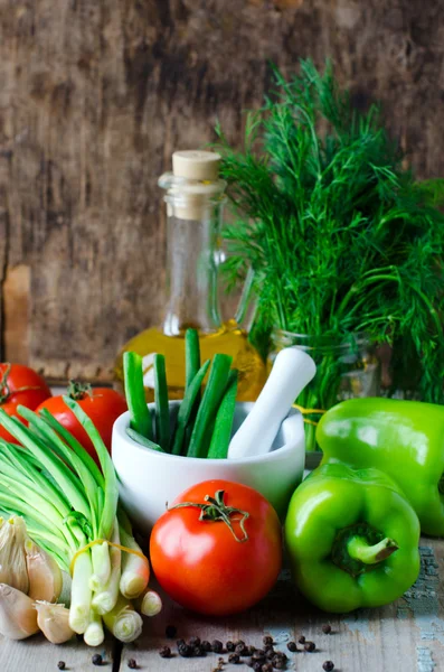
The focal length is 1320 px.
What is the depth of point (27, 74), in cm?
109.5
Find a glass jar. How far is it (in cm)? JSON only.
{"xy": [331, 373], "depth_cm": 92.3}
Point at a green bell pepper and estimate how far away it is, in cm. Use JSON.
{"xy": [351, 539], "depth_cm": 72.8}
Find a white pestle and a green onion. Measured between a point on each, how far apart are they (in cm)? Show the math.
White pestle: pixel (273, 403), depth ≈ 80.8 cm
Green onion: pixel (209, 403), depth ≈ 83.4 cm
Gap across the image ≈ 3.9 cm
Depth gap = 83.4 - 80.8 = 2.6 cm
Straight-line distance = sqrt(gap across the image^2 + depth gap^2) = sqrt(3.9^2 + 2.6^2) = 4.7 cm
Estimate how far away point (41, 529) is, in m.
0.769
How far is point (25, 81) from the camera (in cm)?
109.6
